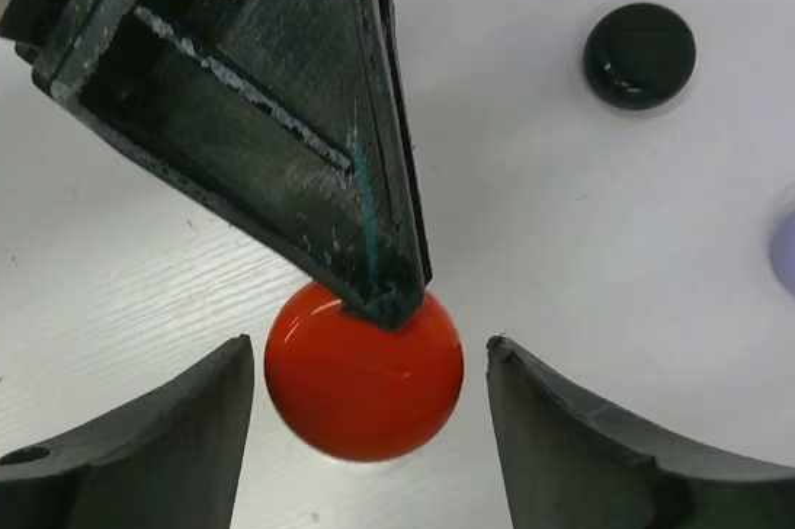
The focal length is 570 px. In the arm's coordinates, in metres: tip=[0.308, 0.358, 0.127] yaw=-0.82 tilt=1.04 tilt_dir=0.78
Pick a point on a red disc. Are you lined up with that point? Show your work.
Red disc: pixel (364, 391)
Where the gripper would land if it went straight down: (370, 347)
Offset right in the image ≈ -0.001 m
Offset up in the image ≈ -0.011 m
Image right, in the arm's axes = (cos(yaw), sin(yaw)) = (cos(-0.82), sin(-0.82)) = (0.682, -0.731)
Image up, in the arm's axes = (-sin(yaw), cos(yaw)) = (0.731, 0.682)
Move = offset right · image right + offset up · image up = -0.001 · (0.682, -0.731) + (-0.011) · (0.731, 0.682) = (-0.009, -0.007) m
New position = tip + move = (0.308, 0.358) + (-0.009, -0.007) = (0.299, 0.351) m
Distance to move = √((-0.009)² + (-0.007)²) = 0.011 m
Lined up (within 0.02 m)? 0.011 < 0.02, so yes
